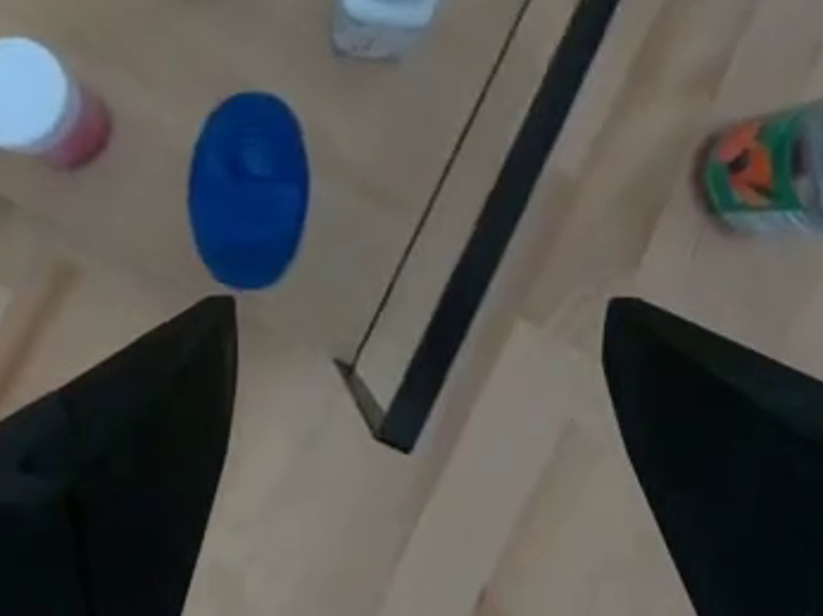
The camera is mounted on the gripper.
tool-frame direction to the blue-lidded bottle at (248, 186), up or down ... down
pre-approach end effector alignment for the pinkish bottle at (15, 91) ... 12.9 cm to the left, then 0.2 cm up
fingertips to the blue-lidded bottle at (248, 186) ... 15.6 cm
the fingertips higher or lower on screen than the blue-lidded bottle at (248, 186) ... lower
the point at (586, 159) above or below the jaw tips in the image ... above
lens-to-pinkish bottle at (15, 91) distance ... 26.3 cm
